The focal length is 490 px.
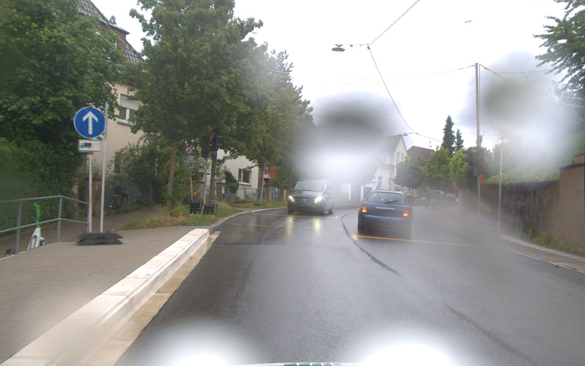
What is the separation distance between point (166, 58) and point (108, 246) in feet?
22.1

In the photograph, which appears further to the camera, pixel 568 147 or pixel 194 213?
pixel 568 147

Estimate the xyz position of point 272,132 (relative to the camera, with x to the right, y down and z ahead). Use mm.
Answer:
(-1845, -3395, 36651)

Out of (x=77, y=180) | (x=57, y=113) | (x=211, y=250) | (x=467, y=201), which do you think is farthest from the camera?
(x=467, y=201)

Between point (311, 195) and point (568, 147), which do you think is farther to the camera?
point (311, 195)

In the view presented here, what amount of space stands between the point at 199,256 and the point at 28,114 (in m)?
7.77

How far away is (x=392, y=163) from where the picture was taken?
73352 millimetres

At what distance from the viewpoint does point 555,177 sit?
658 inches

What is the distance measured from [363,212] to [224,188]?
21.2m

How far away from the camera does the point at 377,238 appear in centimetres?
1429

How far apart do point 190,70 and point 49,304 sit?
11.1 m

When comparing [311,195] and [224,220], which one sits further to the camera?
[311,195]

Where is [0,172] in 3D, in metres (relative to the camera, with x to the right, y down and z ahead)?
(-7.19, -0.17, 11.90)

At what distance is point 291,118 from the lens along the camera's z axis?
32.3 m

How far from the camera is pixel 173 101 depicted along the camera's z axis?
15069 millimetres

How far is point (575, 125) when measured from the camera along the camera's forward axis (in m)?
23.8

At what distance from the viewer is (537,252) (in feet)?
43.3

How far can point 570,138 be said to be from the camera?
21496mm

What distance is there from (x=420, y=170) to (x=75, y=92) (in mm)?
56465

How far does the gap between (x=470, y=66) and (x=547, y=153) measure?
19.2 feet

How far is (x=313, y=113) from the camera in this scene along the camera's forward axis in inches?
1513

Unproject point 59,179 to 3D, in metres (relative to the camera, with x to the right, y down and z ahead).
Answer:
(-7.59, -0.01, 15.69)

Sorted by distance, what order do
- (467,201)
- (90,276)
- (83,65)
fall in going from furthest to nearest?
(467,201), (83,65), (90,276)
